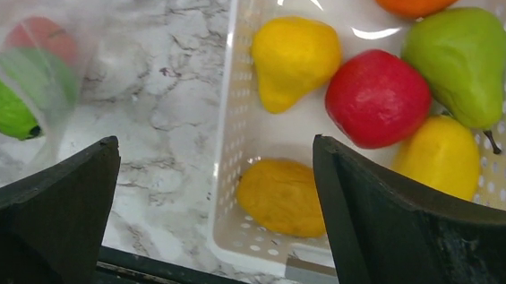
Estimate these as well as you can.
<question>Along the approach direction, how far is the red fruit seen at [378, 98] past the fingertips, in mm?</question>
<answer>80 millimeters</answer>
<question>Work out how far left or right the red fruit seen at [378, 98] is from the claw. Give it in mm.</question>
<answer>right by 111 millimeters</answer>
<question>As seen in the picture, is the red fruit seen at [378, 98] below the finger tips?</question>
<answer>no</answer>
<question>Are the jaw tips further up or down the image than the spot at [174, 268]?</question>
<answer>up</answer>
